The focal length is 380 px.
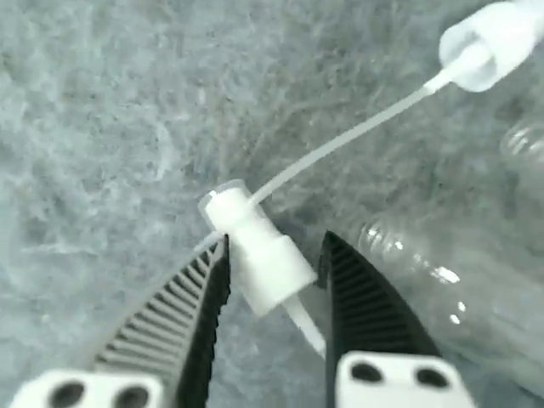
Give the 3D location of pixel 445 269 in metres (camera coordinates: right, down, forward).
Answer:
(0.065, 0.023, 0.143)

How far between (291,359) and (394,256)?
2.15 inches

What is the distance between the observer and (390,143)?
13.3cm

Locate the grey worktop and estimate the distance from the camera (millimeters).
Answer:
(103, 127), 125 millimeters

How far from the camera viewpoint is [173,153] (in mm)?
128

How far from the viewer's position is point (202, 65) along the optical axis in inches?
4.88

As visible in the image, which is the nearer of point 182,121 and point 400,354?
point 400,354

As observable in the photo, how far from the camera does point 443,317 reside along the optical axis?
5.74 inches

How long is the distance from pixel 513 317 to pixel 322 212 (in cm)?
8.6

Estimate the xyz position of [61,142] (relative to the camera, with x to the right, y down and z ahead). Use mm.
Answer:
(-68, -21, 125)

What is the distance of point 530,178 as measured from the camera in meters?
0.138

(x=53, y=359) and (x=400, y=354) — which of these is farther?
(x=53, y=359)

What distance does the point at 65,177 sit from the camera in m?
0.127

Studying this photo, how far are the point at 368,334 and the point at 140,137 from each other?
0.092 meters

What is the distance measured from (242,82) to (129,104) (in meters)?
0.037

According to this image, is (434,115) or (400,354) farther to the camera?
(434,115)

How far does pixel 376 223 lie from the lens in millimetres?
138

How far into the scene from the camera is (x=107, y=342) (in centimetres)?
8.4
